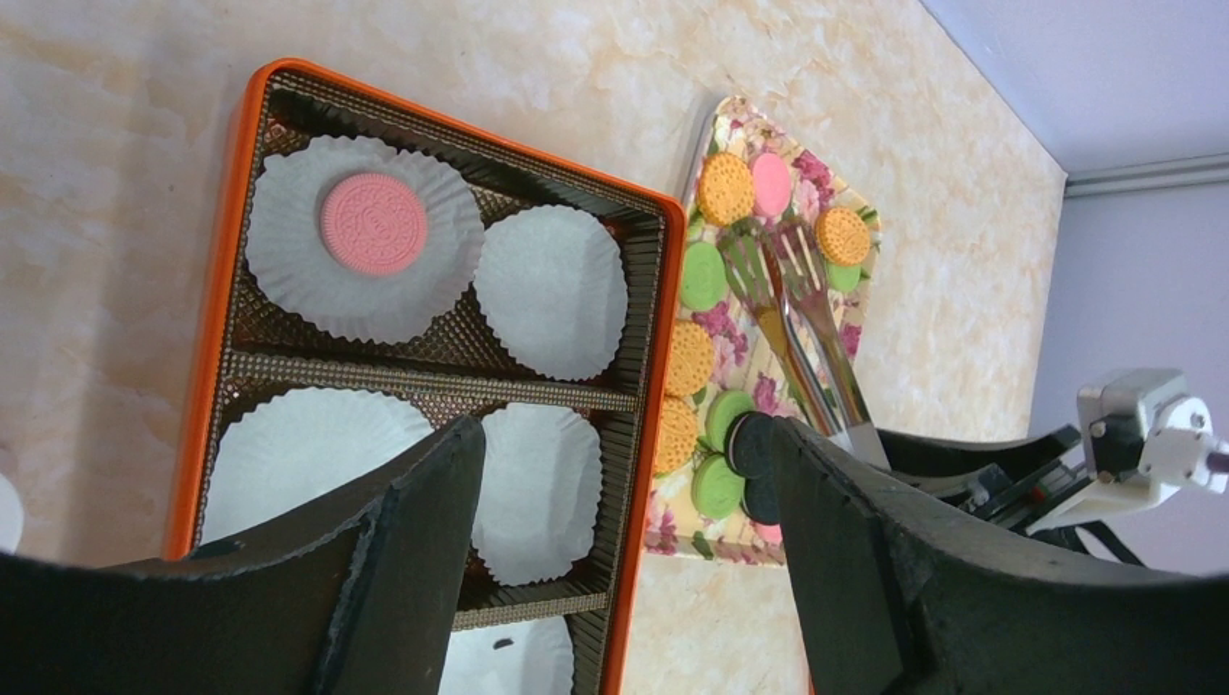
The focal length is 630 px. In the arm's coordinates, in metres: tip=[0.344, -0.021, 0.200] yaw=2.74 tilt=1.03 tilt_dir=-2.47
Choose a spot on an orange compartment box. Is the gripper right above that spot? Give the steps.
Orange compartment box: at (232, 219)
Going straight down, the gripper lands at: (414, 388)
Gap right in the picture ≈ -0.066 m
Gap up in the picture ≈ 0.061 m
Picture right, in the arm's axes = (cos(yaw), sin(yaw)) = (cos(2.74), sin(2.74)) = (-0.920, 0.391)
Picture up, in the arm's axes = (-sin(yaw), cos(yaw)) = (-0.391, -0.920)
Move = gap right · picture right + gap up · picture up = -0.066 · (-0.920, 0.391) + 0.061 · (-0.391, -0.920) = (0.037, -0.082) m
Goal = tip + move = (0.344, -0.021) + (0.037, -0.082) = (0.381, -0.103) m
Distance to move = √(0.037² + (-0.082)²) = 0.090 m
Lined up (within 0.02 m)? 0.090 ≥ 0.02, so no
